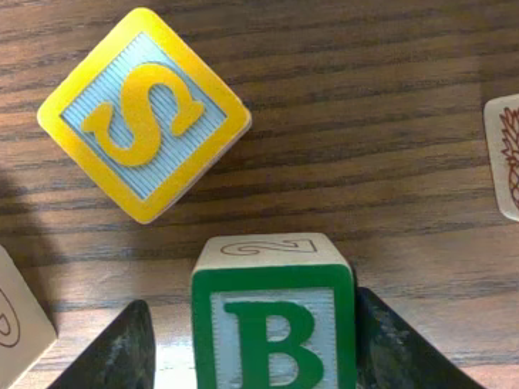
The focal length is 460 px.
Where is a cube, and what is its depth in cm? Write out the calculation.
Position in the image: (273, 278)
Edges: (194, 330), (355, 324)
Apparent size = sqrt((355 - 194)^2 + (330 - 324)^2) = 161 px
Physical size: about 2.9 cm
Distance from the camera = focal length * physical size / apparent size = 460 * 2.9 / 161 = 8.3 cm
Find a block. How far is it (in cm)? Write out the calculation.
Position in the image: (144, 114)
Edges: (85, 58), (201, 173)
Apparent size = sqrt((201 - 85)^2 + (173 - 58)^2) = 163 px
Physical size: about 3.0 cm
Distance from the camera = focal length * physical size / apparent size = 460 * 3.0 / 163 = 8.5 cm
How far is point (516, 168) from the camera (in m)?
0.100
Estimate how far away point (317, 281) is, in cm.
8.2
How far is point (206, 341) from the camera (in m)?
0.084
